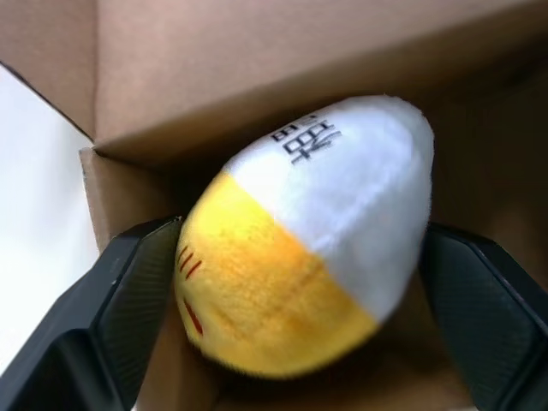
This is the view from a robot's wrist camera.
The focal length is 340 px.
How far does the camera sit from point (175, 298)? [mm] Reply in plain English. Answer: From the lens, point (175, 298) is about 89 mm away.
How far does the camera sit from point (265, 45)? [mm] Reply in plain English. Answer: From the lens, point (265, 45) is about 78 mm away.
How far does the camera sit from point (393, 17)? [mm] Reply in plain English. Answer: From the lens, point (393, 17) is about 70 mm away.
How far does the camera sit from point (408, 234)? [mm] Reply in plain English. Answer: From the lens, point (408, 234) is about 80 mm away.
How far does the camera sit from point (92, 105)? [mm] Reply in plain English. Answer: From the lens, point (92, 105) is about 86 mm away.
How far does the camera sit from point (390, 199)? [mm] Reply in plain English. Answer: From the lens, point (390, 199) is about 74 mm away.
